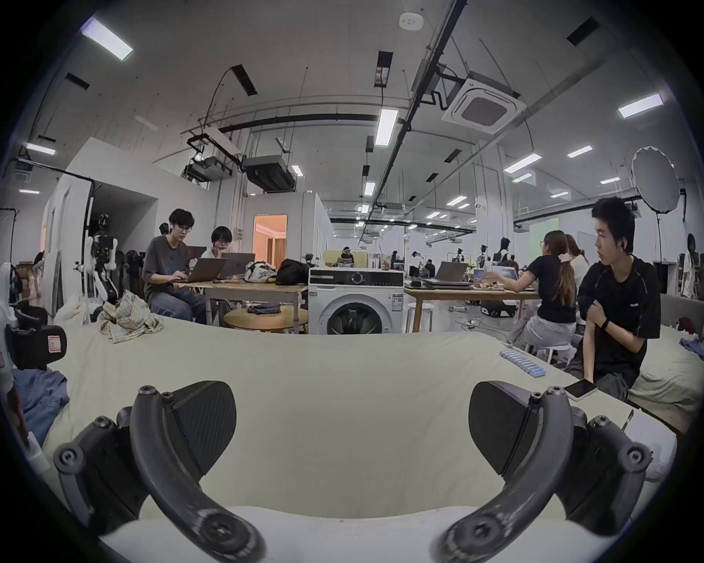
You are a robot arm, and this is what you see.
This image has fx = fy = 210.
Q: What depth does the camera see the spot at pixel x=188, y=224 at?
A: 1.30 meters
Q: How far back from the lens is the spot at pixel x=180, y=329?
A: 0.71 meters
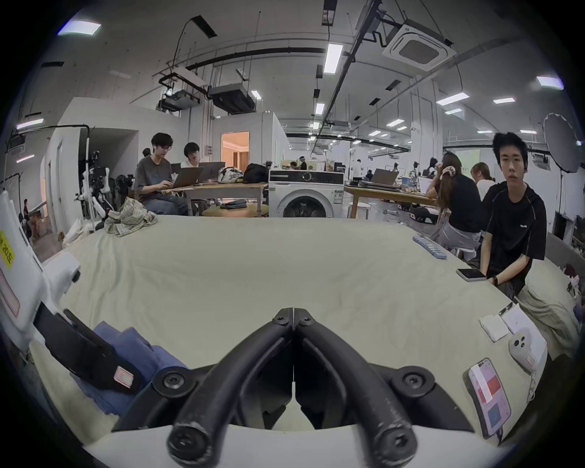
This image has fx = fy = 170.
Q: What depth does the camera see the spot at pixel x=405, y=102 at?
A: 4.32 meters
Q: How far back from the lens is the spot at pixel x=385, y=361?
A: 0.19 meters
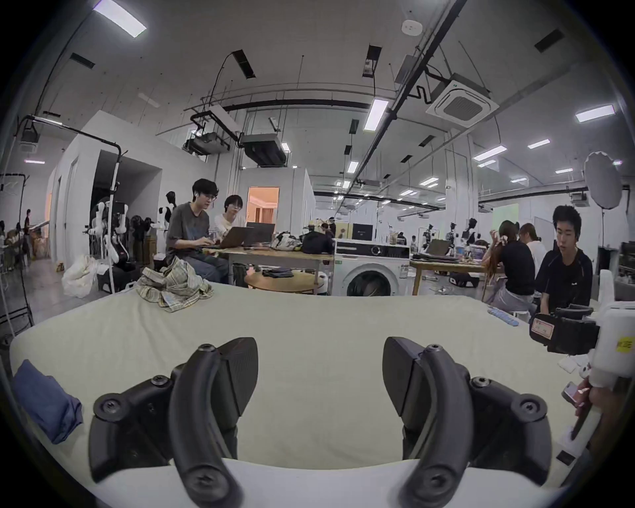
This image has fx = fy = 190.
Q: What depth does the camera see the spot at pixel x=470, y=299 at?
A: 0.90 meters
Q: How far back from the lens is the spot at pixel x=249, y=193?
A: 5.84 meters
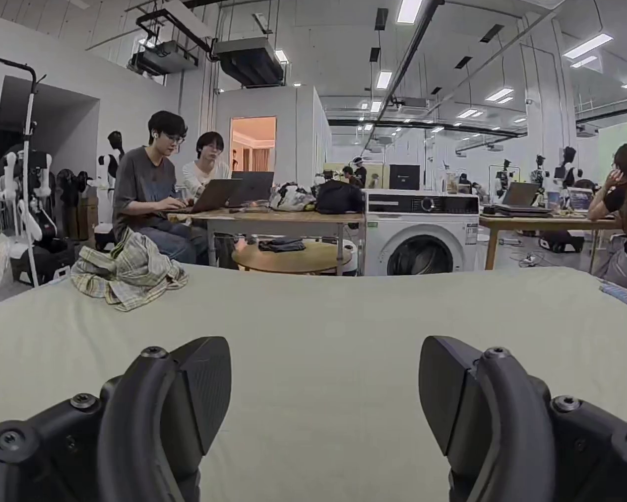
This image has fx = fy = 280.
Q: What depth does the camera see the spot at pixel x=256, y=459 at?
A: 0.28 meters
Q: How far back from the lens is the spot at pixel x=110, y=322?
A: 0.53 meters
